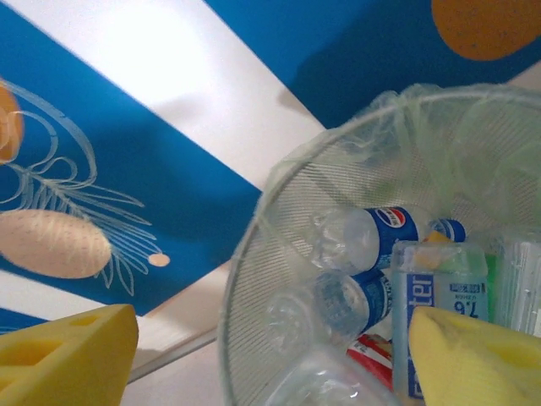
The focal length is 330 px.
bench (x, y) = No bench in view.
bin (x, y) = (x=244, y=279)
the spot at pixel (x=132, y=73) distance from lens (meters) = 0.33
